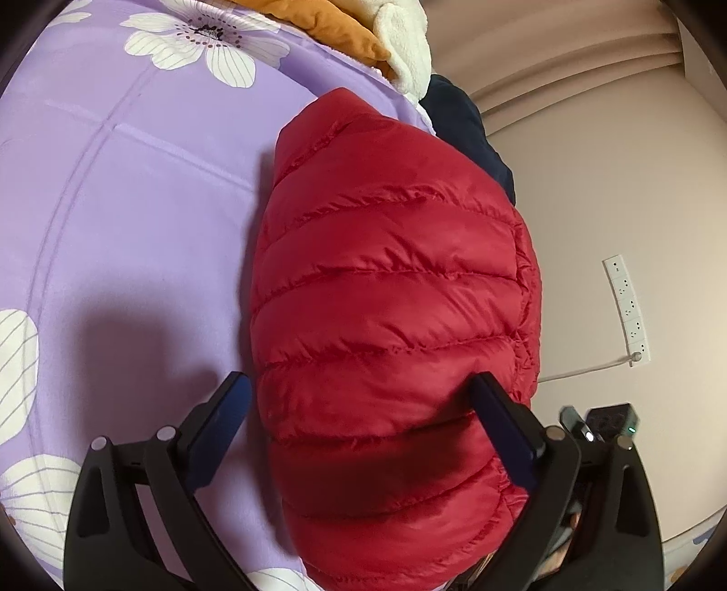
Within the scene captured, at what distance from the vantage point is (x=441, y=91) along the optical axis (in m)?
0.429

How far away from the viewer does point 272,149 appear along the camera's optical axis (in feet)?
0.753

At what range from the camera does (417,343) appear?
0.362 ft

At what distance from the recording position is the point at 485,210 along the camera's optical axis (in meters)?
0.134

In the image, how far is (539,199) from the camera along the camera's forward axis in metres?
1.038

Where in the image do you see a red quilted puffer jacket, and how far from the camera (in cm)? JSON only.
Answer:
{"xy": [391, 328], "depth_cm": 11.0}

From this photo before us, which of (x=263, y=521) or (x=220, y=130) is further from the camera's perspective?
(x=220, y=130)

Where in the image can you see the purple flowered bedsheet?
(127, 218)

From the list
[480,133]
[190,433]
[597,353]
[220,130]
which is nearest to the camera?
[190,433]

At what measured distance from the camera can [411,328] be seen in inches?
4.34

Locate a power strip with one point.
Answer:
[627, 309]

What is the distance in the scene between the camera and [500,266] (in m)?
0.131

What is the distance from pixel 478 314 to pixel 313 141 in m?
0.149

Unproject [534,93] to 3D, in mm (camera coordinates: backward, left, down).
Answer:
(-939, -870, -1046)

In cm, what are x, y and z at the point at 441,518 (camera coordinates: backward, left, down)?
(-9.0, -3.4, 9.6)

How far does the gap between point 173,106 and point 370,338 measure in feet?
0.801

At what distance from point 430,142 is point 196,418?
167mm

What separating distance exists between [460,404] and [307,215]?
0.119 metres

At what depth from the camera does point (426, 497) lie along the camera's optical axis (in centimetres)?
9.5

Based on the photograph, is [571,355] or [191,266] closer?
[191,266]
